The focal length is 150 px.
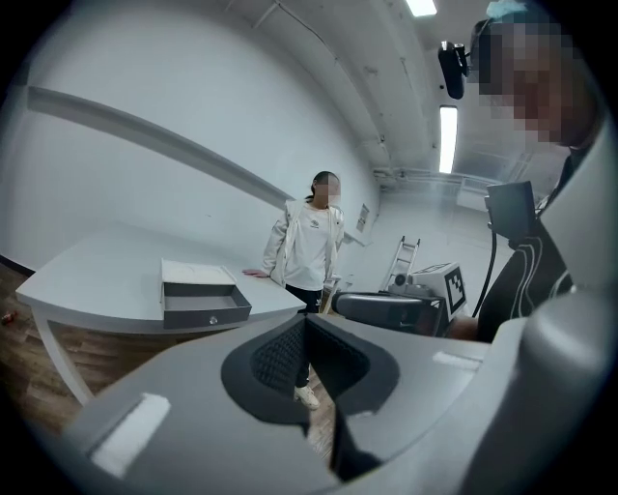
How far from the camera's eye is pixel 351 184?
239.2 cm

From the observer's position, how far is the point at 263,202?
59.67 inches

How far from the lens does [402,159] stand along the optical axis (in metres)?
2.382

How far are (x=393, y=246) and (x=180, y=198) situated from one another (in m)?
3.671

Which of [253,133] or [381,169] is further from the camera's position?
[381,169]

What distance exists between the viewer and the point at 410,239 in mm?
2828

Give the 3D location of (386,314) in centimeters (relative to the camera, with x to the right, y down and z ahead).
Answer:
(8.5, 7.5, 14.0)

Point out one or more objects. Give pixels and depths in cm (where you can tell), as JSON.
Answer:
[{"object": "ceiling strip light", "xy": [448, 134]}, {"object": "ladder", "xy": [403, 258], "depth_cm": 284.1}]

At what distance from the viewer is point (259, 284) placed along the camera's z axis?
0.731 meters

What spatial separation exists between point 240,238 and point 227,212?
0.991 feet

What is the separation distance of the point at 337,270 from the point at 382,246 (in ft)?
4.268

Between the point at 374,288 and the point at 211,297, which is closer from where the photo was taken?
the point at 211,297

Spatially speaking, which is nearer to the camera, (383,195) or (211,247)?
(211,247)

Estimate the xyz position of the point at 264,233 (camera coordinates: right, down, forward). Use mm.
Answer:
(-513, -142, 1620)

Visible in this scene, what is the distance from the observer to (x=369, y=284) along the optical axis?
125.34 inches

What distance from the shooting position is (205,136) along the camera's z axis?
2.718ft

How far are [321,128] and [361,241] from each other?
2381 millimetres

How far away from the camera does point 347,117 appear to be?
6.031 feet
